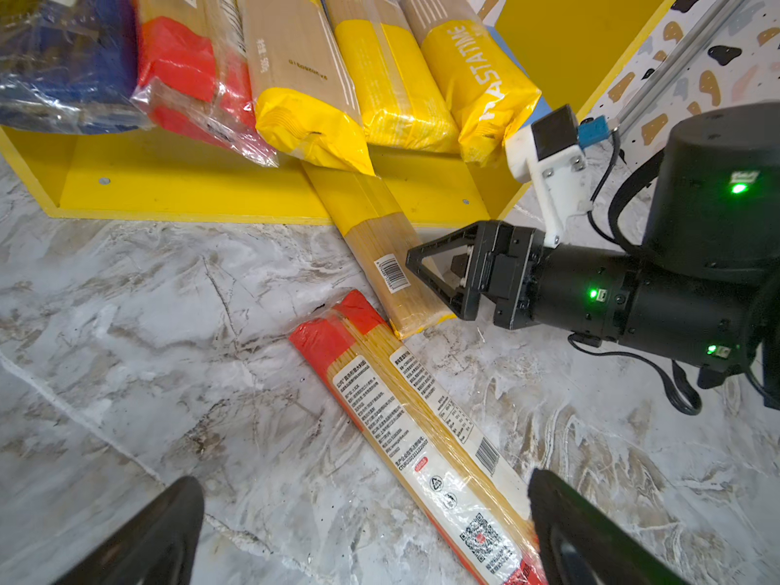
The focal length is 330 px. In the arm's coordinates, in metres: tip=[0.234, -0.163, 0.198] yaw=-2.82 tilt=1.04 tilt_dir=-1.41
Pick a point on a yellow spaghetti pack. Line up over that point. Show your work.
Yellow spaghetti pack: at (492, 96)
Where the gripper would land: (299, 517)
Gap right in the picture ~ 0.098 m
Gap up in the picture ~ 0.244 m
Picture right, in the arm's axes = (cos(yaw), sin(yaw)) = (cos(-2.82), sin(-2.82)) = (-0.949, -0.316)
Picture up, in the arm's axes = (-sin(yaw), cos(yaw)) = (0.316, -0.949)
Move = gap right * picture right + gap up * picture up = 0.098 * (-0.949, -0.316) + 0.244 * (0.316, -0.949) = (-0.016, -0.263) m
New position = tip + move = (0.234, -0.163) + (-0.016, -0.263) = (0.218, -0.426) m
Distance to move = sqrt((-0.016)**2 + (-0.263)**2) = 0.263 m
Already lined up (within 0.02 m)? 0.263 >= 0.02, so no
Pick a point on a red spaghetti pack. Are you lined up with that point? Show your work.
Red spaghetti pack: at (193, 80)
Where the gripper would land: (299, 517)
Gap right in the picture ~ -0.095 m
Gap up in the picture ~ 0.194 m
Picture right, in the arm's axes = (cos(yaw), sin(yaw)) = (cos(-2.82), sin(-2.82)) = (-0.949, -0.316)
Picture up, in the arm's axes = (-sin(yaw), cos(yaw)) = (0.316, -0.949)
Move = gap right * picture right + gap up * picture up = -0.095 * (-0.949, -0.316) + 0.194 * (0.316, -0.949) = (0.151, -0.154) m
New position = tip + move = (0.234, -0.163) + (0.151, -0.154) = (0.385, -0.317) m
Distance to move = sqrt(0.151**2 + (-0.154)**2) = 0.216 m
Lined up (within 0.02 m)? 0.216 >= 0.02, so no
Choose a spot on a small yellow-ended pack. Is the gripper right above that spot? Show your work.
Small yellow-ended pack: at (301, 80)
Where the gripper would land: (299, 517)
Gap right in the picture ~ -0.038 m
Gap up in the picture ~ 0.210 m
Picture right, in the arm's axes = (cos(yaw), sin(yaw)) = (cos(-2.82), sin(-2.82)) = (-0.949, -0.316)
Picture up, in the arm's axes = (-sin(yaw), cos(yaw)) = (0.316, -0.949)
Move = gap right * picture right + gap up * picture up = -0.038 * (-0.949, -0.316) + 0.210 * (0.316, -0.949) = (0.102, -0.187) m
New position = tip + move = (0.234, -0.163) + (0.102, -0.187) = (0.336, -0.350) m
Distance to move = sqrt(0.102**2 + (-0.187)**2) = 0.213 m
Lined up (within 0.02 m)? 0.213 >= 0.02, so no
